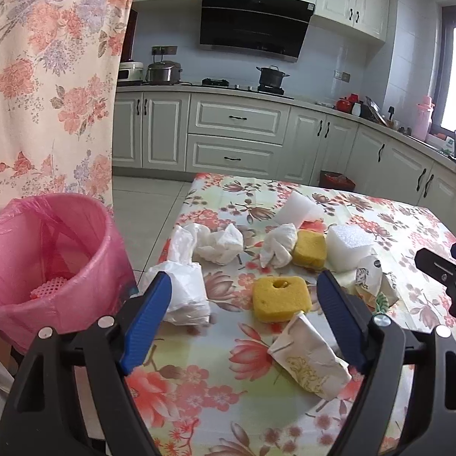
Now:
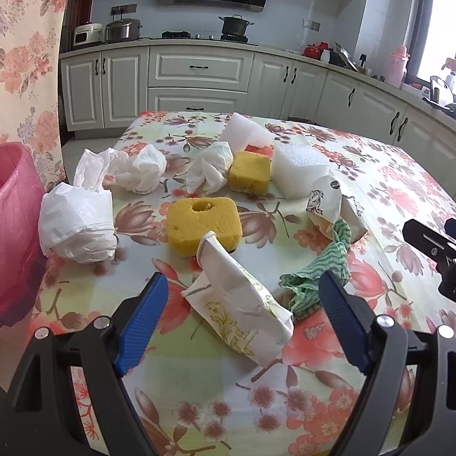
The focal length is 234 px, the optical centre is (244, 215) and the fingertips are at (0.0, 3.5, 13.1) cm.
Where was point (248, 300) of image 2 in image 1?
[324, 357]
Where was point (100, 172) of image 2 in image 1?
[190, 248]
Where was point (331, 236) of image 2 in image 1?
[372, 305]
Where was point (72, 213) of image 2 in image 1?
[181, 288]
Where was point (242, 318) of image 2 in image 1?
[319, 369]
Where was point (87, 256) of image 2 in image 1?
[187, 321]
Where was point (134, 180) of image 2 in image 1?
[216, 254]
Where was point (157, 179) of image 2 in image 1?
[236, 254]
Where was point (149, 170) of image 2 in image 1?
[231, 247]
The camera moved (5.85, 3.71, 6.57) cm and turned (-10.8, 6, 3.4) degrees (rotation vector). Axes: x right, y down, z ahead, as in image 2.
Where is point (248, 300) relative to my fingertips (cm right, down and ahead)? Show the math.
Match in image 1: (324, 357)
Lens distortion: too large to triangulate
Depth by eye ≈ 14.0 cm
Right of the camera ≈ 0.3 cm
Down from the camera ≈ 5.4 cm
Offset = (right, down, depth) - fingertips = (0.3, 5.4, 14.0) - (0.0, 3.5, 13.1) = (0.3, 1.9, 0.9) cm
Between the fingers? no
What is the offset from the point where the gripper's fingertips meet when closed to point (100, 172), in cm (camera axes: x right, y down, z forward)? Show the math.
Match in image 1: (190, 248)
Lens distortion: too large to triangulate
Depth by eye ≈ 21.1 cm
Right of the camera ≈ -15.3 cm
Down from the camera ≈ -4.5 cm
Offset = (right, down, depth) - fingertips = (-15.3, -4.5, 21.1) - (0.0, 3.5, 13.1) = (-15.3, -8.0, 8.0) cm
Between the fingers? no
